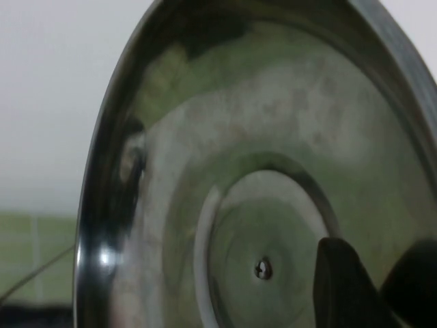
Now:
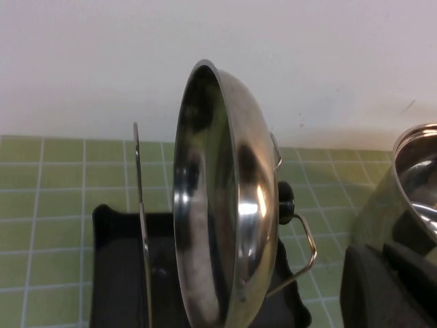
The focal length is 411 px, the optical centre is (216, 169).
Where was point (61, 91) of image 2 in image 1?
out of view
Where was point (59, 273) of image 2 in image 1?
out of view
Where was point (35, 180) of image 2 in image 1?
out of view
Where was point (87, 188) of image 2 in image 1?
out of view
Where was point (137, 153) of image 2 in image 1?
out of view
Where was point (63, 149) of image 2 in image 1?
out of view
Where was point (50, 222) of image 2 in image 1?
out of view
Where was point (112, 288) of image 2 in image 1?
out of view
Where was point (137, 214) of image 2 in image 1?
out of view
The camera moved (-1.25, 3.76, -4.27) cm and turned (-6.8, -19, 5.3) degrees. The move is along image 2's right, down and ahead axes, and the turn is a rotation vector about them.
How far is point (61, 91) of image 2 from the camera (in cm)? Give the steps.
Same point in image 1: out of view, so can't triangulate
Estimated depth ~ 50.3 cm
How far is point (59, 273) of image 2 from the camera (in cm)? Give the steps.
Same point in image 1: out of view, so can't triangulate
Estimated depth ~ 42.0 cm
